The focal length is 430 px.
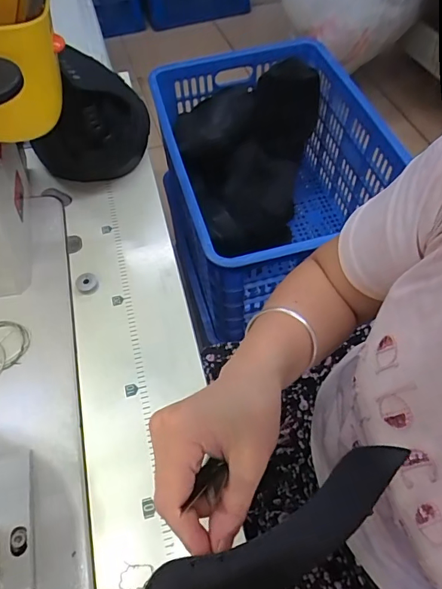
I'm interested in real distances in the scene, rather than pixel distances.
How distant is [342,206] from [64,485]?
2.904 ft

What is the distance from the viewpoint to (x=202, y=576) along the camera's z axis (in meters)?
0.22

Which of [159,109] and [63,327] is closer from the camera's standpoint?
[63,327]

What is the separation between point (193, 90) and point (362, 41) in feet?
2.29

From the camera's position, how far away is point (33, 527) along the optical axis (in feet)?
1.06

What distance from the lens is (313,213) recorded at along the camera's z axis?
109.6 centimetres

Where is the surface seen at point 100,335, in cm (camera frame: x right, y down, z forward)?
(-11.9, 4.0, 42.5)

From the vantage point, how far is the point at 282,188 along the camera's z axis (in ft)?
3.45

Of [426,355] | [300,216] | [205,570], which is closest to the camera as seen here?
[205,570]

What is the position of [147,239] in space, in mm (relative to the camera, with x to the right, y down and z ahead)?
(-83, -62, 490)

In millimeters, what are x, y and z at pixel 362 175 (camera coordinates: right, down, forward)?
(301, -251, 915)

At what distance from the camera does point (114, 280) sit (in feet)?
1.50

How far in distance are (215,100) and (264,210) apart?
10.75 inches

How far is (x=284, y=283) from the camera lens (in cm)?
40.9

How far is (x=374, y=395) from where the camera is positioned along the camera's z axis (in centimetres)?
31.2

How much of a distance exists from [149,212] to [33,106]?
172 millimetres

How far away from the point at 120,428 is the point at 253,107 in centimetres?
80.1

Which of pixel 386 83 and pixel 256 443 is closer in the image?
pixel 256 443

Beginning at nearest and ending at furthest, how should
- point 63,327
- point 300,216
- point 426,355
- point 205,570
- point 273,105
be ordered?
point 205,570 → point 426,355 → point 63,327 → point 273,105 → point 300,216

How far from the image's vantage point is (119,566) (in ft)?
1.05

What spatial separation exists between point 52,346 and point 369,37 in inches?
56.38

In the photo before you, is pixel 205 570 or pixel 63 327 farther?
pixel 63 327

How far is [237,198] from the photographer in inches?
39.31
